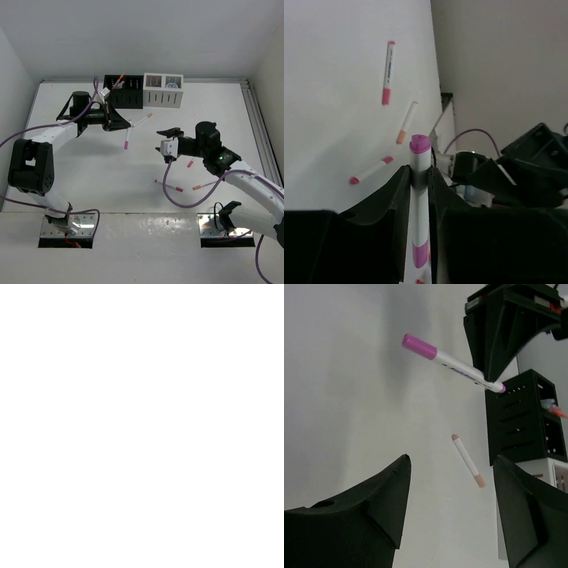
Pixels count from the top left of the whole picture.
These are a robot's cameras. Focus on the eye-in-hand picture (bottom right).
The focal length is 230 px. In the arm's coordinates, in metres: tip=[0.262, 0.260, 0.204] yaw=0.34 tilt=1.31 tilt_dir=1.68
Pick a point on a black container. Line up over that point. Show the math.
Black container: pixel (526, 417)
Spot straight below the gripper: (343, 491)
Error right in the image ≈ 0.296 m
Error up in the image ≈ 0.159 m
Image right, in the arm's axes = (cos(yaw), sin(yaw)) = (cos(0.34), sin(0.34)) = (0.943, 0.333)
Image up, in the arm's axes = (-sin(yaw), cos(yaw)) = (-0.333, 0.943)
Move = error right × image right + error up × image up = 0.296 × (0.943, 0.333) + 0.159 × (-0.333, 0.943) = (0.226, 0.249) m
New position = tip + move = (0.262, 0.260) + (0.226, 0.249) = (0.488, 0.509) m
Distance to move = √(0.226² + 0.249²) = 0.336 m
Lined up before the move (within 0.02 m)? 0.336 ≥ 0.02, so no
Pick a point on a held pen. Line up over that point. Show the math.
Held pen: pixel (449, 363)
Spot straight below the gripper: (343, 491)
Error right in the image ≈ 0.023 m
Error up in the image ≈ 0.106 m
Image right, in the arm's axes = (cos(yaw), sin(yaw)) = (cos(0.34), sin(0.34)) = (0.943, 0.333)
Image up, in the arm's axes = (-sin(yaw), cos(yaw)) = (-0.333, 0.943)
Move = error right × image right + error up × image up = 0.023 × (0.943, 0.333) + 0.106 × (-0.333, 0.943) = (-0.014, 0.108) m
New position = tip + move = (0.262, 0.260) + (-0.014, 0.108) = (0.248, 0.368) m
Distance to move = √((-0.014)² + 0.108²) = 0.109 m
Lined up before the move (within 0.02 m)? 0.109 ≥ 0.02, so no
